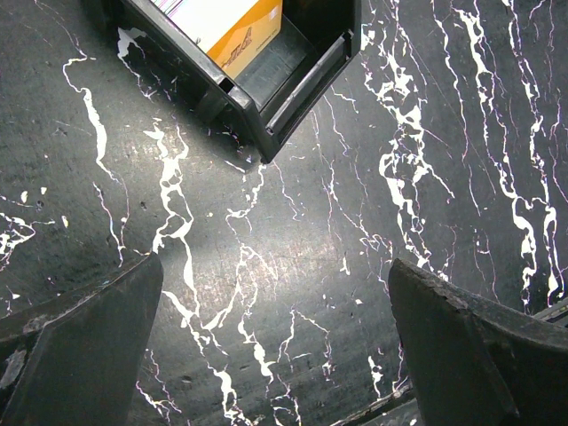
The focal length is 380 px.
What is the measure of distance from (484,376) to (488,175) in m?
0.358

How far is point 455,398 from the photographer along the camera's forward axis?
0.093 meters

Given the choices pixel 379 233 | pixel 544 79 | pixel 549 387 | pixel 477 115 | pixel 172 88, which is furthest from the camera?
pixel 544 79

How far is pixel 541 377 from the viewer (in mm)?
63

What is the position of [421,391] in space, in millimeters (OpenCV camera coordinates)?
(41, 54, 115)

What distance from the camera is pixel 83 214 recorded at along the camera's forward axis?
0.257 m

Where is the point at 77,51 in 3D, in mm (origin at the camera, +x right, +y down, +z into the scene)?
(-138, -108, 253)

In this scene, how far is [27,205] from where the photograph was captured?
24.5 centimetres

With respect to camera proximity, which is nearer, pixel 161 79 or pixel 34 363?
pixel 34 363

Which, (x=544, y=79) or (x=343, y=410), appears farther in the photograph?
(x=544, y=79)

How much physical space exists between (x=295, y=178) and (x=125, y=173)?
129 millimetres

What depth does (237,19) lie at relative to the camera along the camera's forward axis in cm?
23.7

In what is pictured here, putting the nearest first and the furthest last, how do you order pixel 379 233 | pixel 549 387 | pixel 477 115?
pixel 549 387
pixel 379 233
pixel 477 115

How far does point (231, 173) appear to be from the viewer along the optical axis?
29.4 cm

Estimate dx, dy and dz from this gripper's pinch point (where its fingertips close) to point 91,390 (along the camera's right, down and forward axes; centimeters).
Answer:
(-4.3, 2.5, -5.5)

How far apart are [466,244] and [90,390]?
368 millimetres

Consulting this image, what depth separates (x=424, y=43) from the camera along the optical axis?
1.169 feet

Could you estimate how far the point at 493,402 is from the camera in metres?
0.077

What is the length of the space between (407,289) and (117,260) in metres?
0.210

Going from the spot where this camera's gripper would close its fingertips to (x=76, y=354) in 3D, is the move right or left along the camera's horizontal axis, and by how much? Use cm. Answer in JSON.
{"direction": "left", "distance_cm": 4.3}

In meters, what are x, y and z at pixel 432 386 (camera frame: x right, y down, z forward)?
(0.042, 0.049, 0.107)

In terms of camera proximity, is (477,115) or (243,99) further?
(477,115)

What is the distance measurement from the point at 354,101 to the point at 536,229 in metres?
0.257

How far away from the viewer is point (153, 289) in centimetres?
14.1

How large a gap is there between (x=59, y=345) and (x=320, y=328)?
0.876 ft

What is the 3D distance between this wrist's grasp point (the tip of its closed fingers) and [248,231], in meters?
0.153

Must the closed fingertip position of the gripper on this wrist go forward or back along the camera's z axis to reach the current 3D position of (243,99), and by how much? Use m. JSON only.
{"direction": "forward", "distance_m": 0.066}
